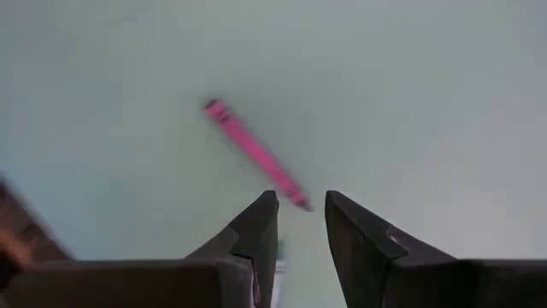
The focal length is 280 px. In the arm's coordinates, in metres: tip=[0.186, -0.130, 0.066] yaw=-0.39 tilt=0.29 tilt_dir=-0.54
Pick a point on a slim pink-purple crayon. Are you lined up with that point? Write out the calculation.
Slim pink-purple crayon: at (257, 156)
Going straight down, the gripper lands at: (266, 154)
Error right in the image: about -0.005 m
Error up in the image: about 0.000 m
Image right, in the arm's axes = (cos(yaw), sin(yaw)) = (cos(-0.39), sin(-0.39)) = (0.925, -0.380)
Image up, in the arm's axes = (-sin(yaw), cos(yaw)) = (0.380, 0.925)
Move = error right * image right + error up * image up = -0.005 * (0.925, -0.380) + 0.000 * (0.380, 0.925) = (-0.005, 0.002) m
Goal = tip + move = (0.186, -0.130) + (-0.005, 0.002) = (0.181, -0.128) m
Length of the move = sqrt((-0.005)^2 + 0.002^2) = 0.005 m
Lined up (within 0.02 m)? 0.005 < 0.02, so yes
